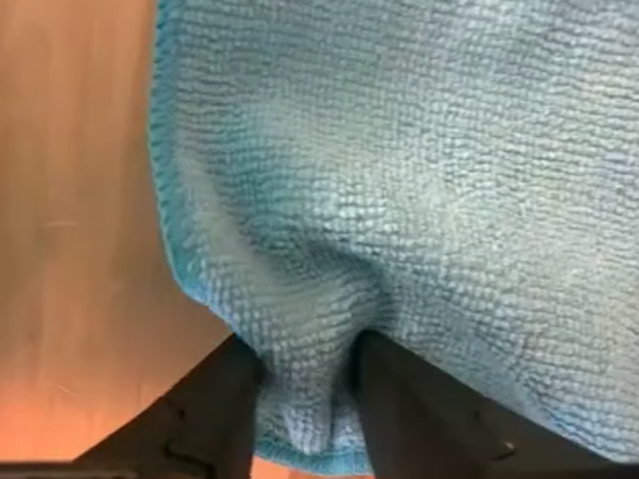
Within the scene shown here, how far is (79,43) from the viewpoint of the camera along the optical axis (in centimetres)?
9.5

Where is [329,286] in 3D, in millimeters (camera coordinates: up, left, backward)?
(-9, -2, -97)

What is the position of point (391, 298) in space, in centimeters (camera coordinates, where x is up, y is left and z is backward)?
(-1.1, -1.3, -10.0)

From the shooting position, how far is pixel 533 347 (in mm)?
100

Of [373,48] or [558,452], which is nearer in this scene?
[558,452]

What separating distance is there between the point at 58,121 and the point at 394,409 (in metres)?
0.079

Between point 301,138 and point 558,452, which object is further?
point 301,138

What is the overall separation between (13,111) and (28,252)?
0.088 ft

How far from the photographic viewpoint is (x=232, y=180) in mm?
96

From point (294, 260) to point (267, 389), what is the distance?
24 mm

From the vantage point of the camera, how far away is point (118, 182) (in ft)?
0.322

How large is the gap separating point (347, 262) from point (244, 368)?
28 millimetres

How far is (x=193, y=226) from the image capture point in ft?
0.308

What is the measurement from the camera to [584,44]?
3.89 inches

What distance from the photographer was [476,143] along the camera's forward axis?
0.100m

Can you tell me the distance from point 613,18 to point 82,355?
11.6cm

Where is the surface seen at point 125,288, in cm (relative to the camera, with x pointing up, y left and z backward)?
(-1.0, 3.8, -10.1)

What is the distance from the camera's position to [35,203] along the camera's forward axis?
9.7 centimetres

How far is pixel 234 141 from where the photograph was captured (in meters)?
0.096

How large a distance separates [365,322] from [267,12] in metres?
0.058
